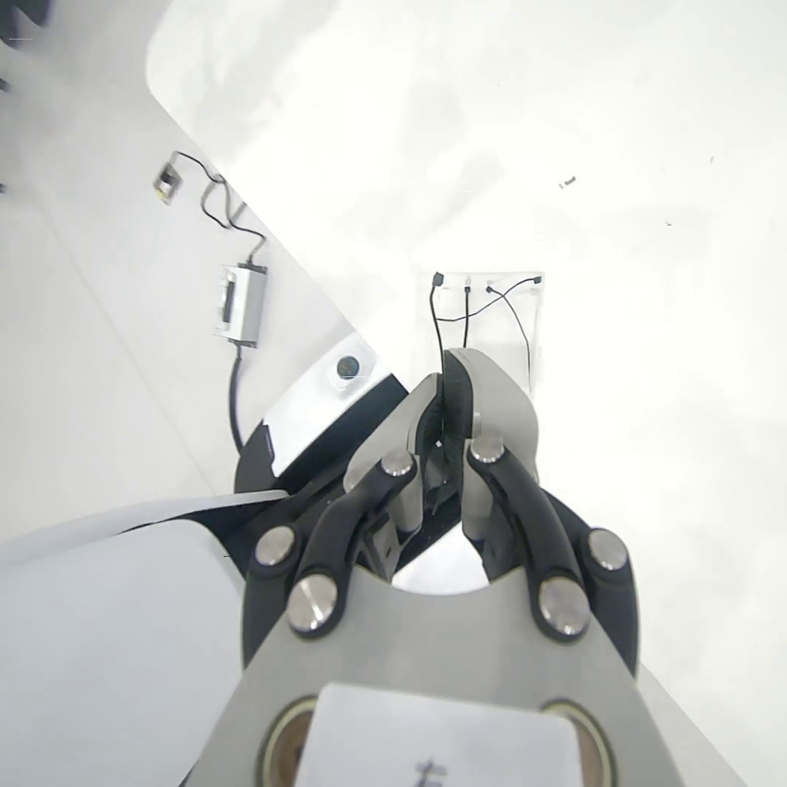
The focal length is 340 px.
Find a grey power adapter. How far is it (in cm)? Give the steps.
Location: (239, 306)
Edges: (235, 344), (246, 267)
Apparent span = √((246 − 235)² + (344 − 267)²) = 78 px
Physical span ≈ 26.8 cm
Depth = focal length × physical span ÷ apparent span = 340 × 26.8 ÷ 78 = 116.8 cm
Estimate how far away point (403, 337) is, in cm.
29.6
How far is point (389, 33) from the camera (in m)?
0.295
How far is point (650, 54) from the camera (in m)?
0.236
